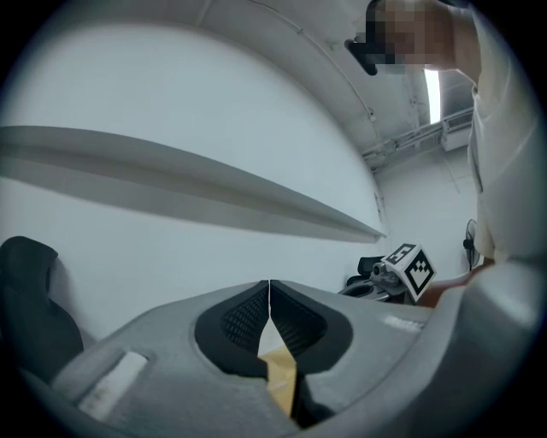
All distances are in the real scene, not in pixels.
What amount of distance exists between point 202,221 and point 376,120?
2992 millimetres

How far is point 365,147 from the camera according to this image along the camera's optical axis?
2.33 meters

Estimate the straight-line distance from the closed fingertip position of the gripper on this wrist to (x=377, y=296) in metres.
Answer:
0.18

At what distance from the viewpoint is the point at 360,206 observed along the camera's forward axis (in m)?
1.18

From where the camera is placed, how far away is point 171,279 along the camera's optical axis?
1.074 feet

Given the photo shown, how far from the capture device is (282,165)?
0.53 m

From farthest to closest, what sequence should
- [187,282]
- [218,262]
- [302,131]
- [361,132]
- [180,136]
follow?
[361,132] > [302,131] > [218,262] > [187,282] > [180,136]

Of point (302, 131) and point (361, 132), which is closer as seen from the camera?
point (302, 131)

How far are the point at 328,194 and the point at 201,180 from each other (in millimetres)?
680

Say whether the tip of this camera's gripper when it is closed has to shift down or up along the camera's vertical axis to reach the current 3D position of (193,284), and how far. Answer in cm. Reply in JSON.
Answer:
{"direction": "down", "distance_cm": 17.4}

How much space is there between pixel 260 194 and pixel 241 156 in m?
0.20

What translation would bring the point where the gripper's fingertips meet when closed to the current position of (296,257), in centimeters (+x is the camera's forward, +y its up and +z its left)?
(57.9, -17.1, -11.8)

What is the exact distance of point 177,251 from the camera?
36.1 cm

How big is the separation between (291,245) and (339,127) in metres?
2.17

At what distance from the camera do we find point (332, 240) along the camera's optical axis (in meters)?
0.99

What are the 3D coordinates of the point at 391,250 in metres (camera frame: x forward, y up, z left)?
(2.640, -0.868, -3.133)

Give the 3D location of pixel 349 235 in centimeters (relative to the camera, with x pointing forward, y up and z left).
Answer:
(124.1, -19.3, -80.2)

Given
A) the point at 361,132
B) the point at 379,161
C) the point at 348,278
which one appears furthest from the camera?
the point at 379,161

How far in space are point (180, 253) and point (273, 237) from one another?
40.4cm

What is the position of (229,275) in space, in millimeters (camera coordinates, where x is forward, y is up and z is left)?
(452, -223, 167)

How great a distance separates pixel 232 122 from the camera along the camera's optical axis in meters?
0.41

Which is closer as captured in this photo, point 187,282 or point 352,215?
point 187,282

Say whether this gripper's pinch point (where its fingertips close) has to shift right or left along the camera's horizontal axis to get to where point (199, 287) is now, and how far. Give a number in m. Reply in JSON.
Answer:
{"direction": "left", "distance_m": 0.262}

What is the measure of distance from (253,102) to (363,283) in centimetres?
82.1

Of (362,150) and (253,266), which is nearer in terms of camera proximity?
(253,266)

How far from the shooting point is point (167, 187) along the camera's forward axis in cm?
37.5

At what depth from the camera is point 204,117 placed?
1.117 ft
